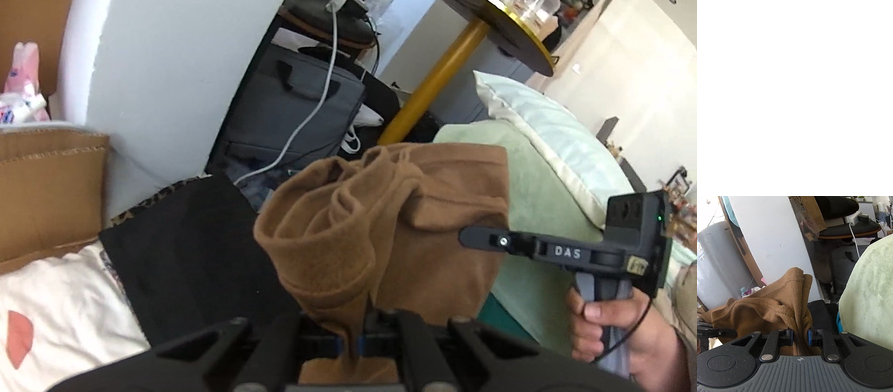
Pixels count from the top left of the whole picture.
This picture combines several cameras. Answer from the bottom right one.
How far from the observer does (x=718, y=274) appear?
63.3 cm

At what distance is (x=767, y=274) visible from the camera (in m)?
0.54

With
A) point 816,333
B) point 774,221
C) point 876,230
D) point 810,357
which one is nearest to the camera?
point 810,357

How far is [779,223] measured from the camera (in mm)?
392

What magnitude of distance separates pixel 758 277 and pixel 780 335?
89.9 centimetres

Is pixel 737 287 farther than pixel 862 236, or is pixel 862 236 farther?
pixel 737 287

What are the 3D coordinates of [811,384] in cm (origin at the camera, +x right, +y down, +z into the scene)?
(0.6, 3.9, 3.6)

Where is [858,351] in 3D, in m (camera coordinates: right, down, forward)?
(0.039, 0.036, 0.054)

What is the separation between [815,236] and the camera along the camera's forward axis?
47.7 centimetres

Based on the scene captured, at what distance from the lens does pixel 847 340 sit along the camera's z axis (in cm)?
7.0

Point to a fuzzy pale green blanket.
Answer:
(880, 289)

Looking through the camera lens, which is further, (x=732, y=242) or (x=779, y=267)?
(x=732, y=242)

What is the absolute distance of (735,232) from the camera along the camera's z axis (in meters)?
0.66

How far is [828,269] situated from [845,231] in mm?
284

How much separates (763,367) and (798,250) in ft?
1.56

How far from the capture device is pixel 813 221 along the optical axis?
450mm

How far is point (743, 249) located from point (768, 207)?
1.630ft

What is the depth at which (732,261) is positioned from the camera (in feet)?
2.47
